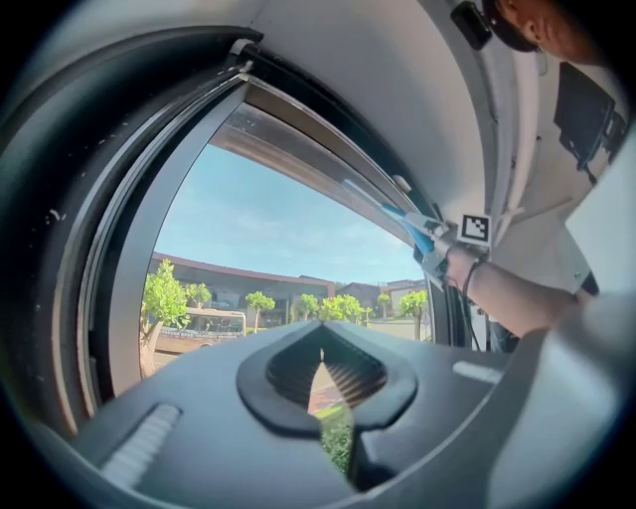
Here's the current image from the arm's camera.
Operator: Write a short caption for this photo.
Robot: Wide-angle view towards a sunny window
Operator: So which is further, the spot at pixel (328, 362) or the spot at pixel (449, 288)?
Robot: spot at pixel (449, 288)
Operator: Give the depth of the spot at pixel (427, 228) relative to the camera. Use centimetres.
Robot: 26.2
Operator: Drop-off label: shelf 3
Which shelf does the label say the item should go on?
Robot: Shelf 3
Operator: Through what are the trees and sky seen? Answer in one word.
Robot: Window
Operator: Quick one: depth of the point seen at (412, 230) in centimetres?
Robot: 29.9
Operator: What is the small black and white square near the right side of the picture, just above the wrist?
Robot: A printed marker tag
